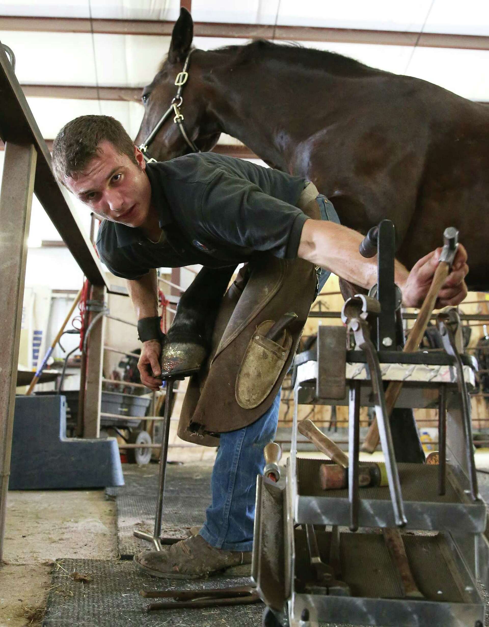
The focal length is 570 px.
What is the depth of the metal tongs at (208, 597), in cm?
128.4
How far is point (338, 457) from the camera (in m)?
0.95
